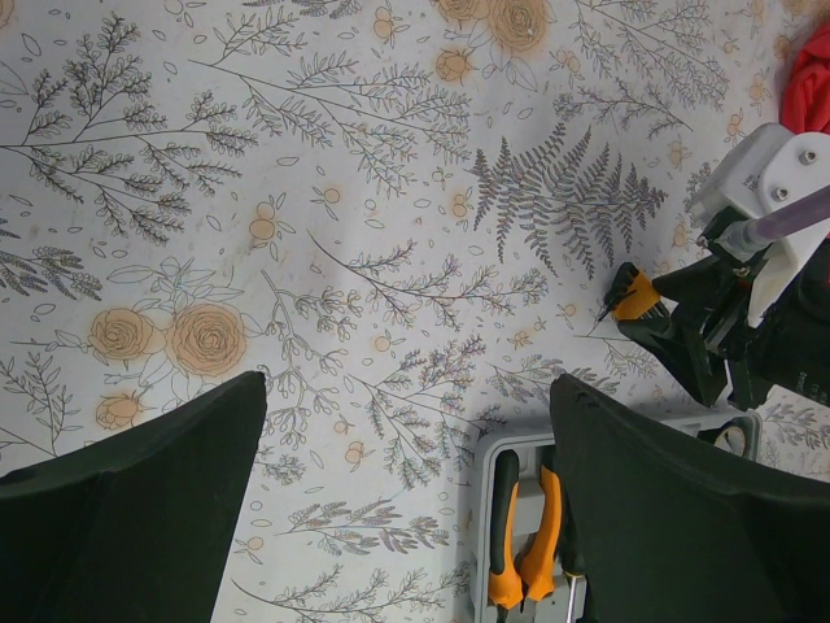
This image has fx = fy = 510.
- Check the distance from my fingertips to the pliers @ (x=514, y=591). In inches, please.
- 9.7 inches
- side-to-side offset of the floral cloth @ (x=379, y=204) from fingertips
In inches, please.
- left: 0.7 inches
- how far forward must the claw go to be level with the floral cloth @ (x=379, y=204)
In inches, please.
- 6.1 inches
